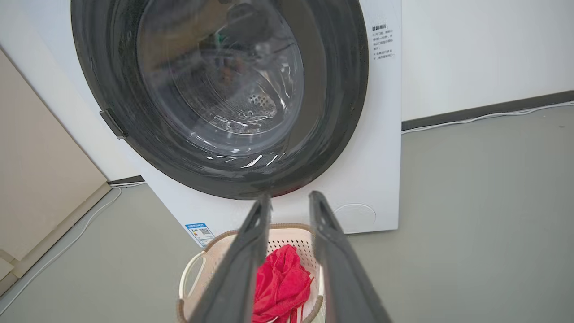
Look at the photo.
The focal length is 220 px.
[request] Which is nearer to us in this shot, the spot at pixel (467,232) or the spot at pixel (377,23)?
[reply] The spot at pixel (377,23).
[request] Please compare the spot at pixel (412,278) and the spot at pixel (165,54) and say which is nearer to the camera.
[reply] The spot at pixel (165,54).
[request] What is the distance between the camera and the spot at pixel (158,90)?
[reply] 41.7 centimetres.
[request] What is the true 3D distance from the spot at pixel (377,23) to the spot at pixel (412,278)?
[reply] 49.2 centimetres.
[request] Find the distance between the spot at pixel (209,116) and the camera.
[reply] 45.7 centimetres.
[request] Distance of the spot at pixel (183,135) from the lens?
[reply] 45.6 centimetres.
